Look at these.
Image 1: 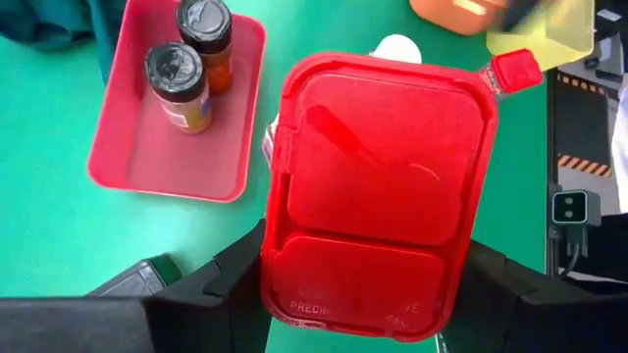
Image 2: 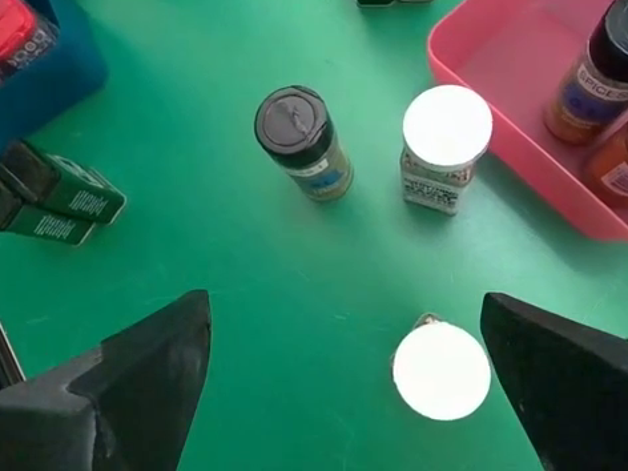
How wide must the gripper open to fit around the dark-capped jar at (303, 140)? 4.1 centimeters
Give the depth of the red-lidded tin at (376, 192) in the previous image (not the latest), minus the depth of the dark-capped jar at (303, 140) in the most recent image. -17.5 centimeters
